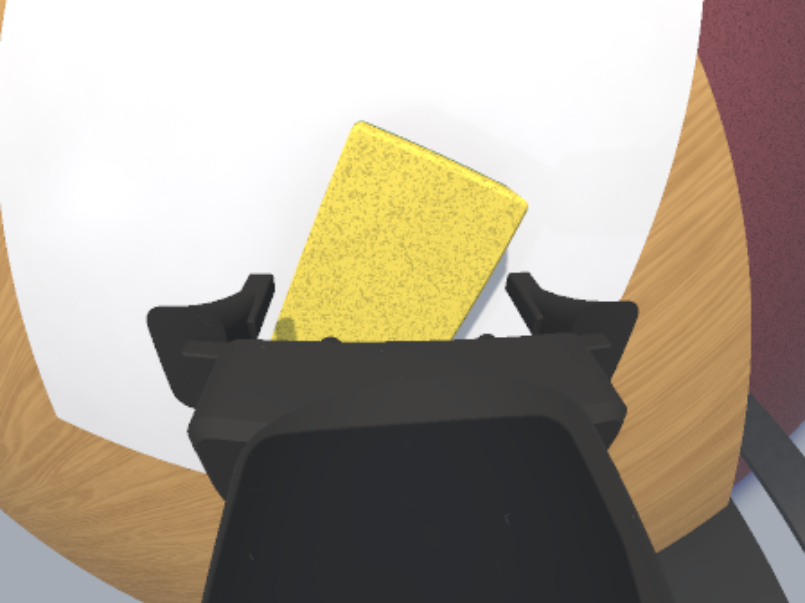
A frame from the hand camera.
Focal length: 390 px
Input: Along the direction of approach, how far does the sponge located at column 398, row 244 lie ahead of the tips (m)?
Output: 0.016 m
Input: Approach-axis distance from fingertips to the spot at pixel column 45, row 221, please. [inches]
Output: 1.8 in
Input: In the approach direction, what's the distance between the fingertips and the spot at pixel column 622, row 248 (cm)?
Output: 3.9 cm
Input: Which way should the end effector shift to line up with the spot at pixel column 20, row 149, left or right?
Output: Left
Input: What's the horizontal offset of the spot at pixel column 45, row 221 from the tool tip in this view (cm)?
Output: Left by 19.1 cm
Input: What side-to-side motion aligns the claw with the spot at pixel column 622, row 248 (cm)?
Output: Right by 12.3 cm
